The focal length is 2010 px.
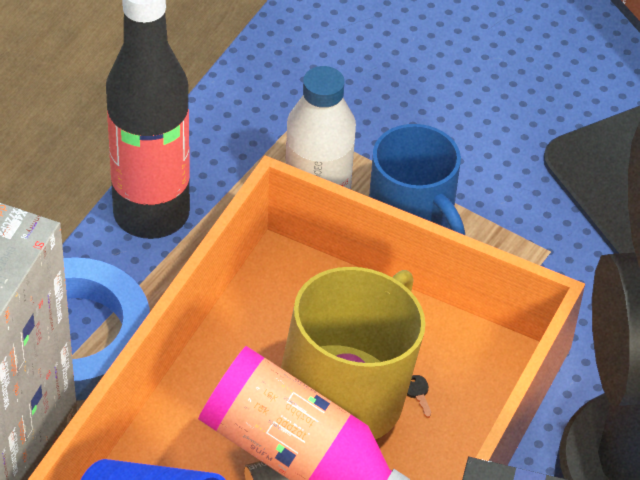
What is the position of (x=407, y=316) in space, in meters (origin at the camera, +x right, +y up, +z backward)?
(0.061, -0.053, -1.400)

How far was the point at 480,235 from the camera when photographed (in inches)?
61.55

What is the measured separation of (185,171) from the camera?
1517 millimetres

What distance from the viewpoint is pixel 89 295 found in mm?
1502

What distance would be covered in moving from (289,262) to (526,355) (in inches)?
7.69

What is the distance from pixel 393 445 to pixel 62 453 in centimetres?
24.4

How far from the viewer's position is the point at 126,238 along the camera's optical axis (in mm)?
1547

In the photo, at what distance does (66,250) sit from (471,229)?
315 mm

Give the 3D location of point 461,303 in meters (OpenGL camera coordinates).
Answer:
(0.106, -0.048, -1.506)

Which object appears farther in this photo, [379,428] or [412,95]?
[412,95]

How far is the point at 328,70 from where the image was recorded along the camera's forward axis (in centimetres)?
146.7

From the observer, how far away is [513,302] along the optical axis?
1476 mm

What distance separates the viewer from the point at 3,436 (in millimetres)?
1298

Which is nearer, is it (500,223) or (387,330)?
(387,330)

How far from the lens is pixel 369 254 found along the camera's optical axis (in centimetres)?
151.7

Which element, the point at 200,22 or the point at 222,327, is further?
the point at 200,22

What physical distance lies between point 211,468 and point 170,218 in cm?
22.2

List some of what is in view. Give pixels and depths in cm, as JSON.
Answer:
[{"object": "key", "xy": [420, 392], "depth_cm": 145.5}, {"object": "mug", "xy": [418, 165], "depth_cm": 155.4}]
